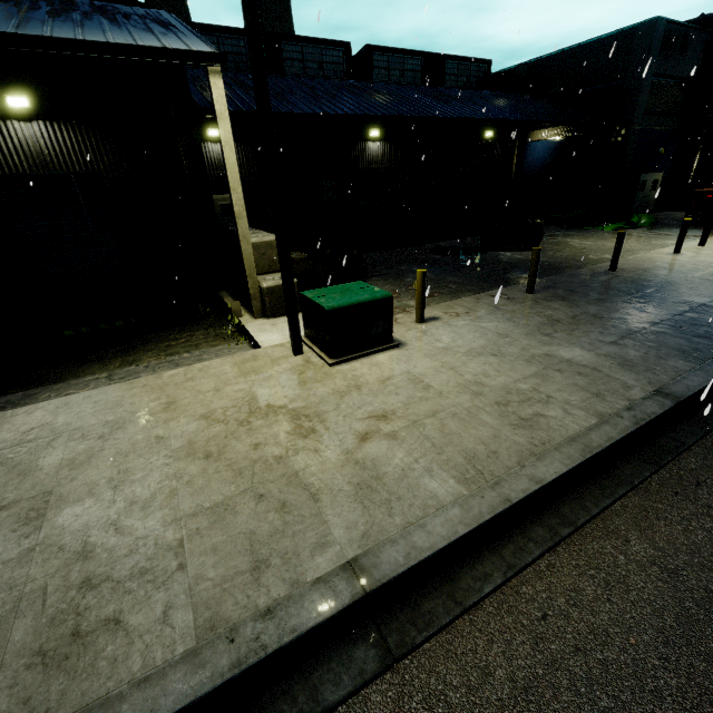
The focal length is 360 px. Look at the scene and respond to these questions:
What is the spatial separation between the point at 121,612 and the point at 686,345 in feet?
29.2

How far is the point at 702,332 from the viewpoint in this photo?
6902 mm

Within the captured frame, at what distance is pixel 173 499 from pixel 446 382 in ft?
13.3

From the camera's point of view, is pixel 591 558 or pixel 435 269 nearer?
pixel 591 558

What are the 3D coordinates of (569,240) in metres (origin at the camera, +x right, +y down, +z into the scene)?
(10.46, -5.71, 17.48)

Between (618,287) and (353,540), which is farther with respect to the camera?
(618,287)

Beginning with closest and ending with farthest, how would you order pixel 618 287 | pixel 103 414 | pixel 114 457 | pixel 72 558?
pixel 72 558 → pixel 114 457 → pixel 103 414 → pixel 618 287

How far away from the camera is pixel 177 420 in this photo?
5.17m

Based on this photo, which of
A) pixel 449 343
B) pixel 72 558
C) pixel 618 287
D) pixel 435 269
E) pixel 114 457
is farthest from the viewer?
pixel 435 269

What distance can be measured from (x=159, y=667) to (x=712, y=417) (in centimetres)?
685

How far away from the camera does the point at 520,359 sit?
6312mm

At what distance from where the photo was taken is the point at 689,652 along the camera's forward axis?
263 cm

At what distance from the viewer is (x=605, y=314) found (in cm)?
800

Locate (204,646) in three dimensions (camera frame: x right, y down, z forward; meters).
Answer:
(-1.10, 2.09, 2.57)

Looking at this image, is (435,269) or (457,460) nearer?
(457,460)

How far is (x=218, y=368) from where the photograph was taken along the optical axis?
6.62 meters

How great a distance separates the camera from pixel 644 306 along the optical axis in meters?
8.31

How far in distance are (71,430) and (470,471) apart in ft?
17.9

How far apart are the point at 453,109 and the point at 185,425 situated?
66.3ft

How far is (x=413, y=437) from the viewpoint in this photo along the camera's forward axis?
4562mm

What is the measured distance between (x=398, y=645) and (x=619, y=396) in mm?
4551

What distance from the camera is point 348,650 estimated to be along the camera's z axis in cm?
269

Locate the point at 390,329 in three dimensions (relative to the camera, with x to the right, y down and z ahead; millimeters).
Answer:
(656, -527, 6883)
